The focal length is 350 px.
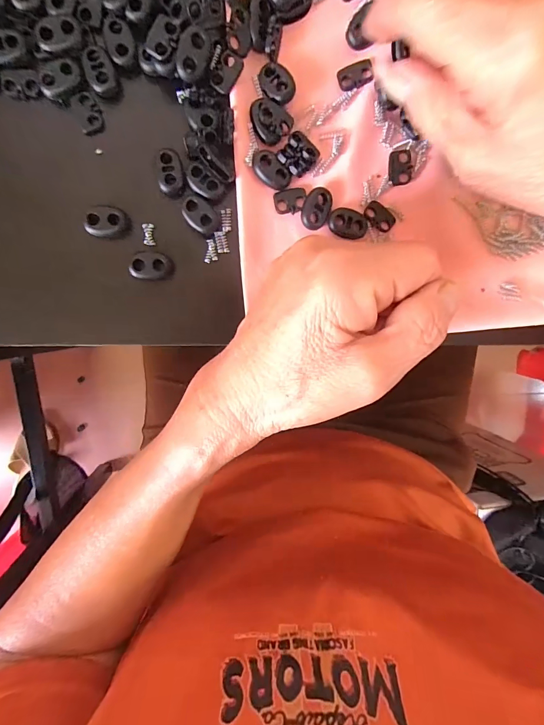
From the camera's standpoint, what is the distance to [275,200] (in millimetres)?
191

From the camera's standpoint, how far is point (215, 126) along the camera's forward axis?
0.592 ft

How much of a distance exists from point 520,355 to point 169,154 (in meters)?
1.123

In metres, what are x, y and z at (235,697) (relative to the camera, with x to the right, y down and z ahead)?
(-0.016, 0.149, 0.157)

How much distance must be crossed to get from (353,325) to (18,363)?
65.9cm

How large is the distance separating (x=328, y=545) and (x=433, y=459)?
0.220 metres

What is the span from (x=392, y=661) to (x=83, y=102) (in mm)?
321

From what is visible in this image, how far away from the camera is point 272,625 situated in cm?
18.6

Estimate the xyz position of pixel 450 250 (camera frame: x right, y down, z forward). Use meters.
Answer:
(0.103, -0.065, 0.204)

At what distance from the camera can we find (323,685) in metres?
0.166

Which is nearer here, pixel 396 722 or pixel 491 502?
pixel 396 722

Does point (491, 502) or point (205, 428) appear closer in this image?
point (205, 428)

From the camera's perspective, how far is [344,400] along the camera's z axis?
0.455ft

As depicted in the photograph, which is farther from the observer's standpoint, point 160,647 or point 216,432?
point 160,647

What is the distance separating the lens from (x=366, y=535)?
251mm

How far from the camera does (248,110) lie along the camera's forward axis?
18.1 cm

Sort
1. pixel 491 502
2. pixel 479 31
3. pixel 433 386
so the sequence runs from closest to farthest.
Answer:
pixel 479 31
pixel 433 386
pixel 491 502

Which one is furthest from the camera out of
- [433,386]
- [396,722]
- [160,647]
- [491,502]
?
[491,502]

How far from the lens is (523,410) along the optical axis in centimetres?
102.5

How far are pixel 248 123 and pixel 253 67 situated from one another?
0.026 meters

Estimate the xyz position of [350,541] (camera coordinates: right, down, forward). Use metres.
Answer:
(0.054, 0.124, 0.245)

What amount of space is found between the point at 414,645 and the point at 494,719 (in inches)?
1.46

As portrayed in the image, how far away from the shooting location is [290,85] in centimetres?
17.9
